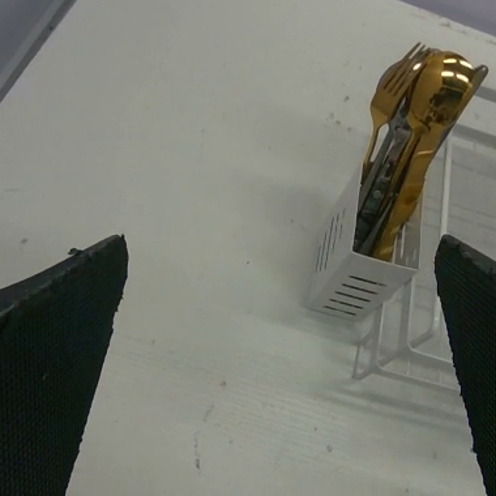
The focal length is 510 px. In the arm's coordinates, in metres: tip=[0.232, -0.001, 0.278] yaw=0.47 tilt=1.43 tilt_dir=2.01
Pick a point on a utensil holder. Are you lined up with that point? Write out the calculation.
Utensil holder: at (351, 282)
Going straight down, the gripper lands at: (200, 423)
Error right in the image: about 0.094 m
Error up in the image: about 0.087 m
Image right, in the arm's axes = (cos(yaw), sin(yaw)) = (cos(0.47), sin(0.47)) = (0.892, 0.453)
Image up, in the arm's axes = (-sin(yaw), cos(yaw)) = (-0.453, 0.892)
Move = error right * image right + error up * image up = 0.094 * (0.892, 0.453) + 0.087 * (-0.453, 0.892) = (0.044, 0.120) m
Goal = tip + move = (0.232, -0.001) + (0.044, 0.120) = (0.276, 0.119) m
Distance to move = sqrt(0.044^2 + 0.120^2) = 0.128 m
Lined up (within 0.02 m)? 0.128 >= 0.02, so no
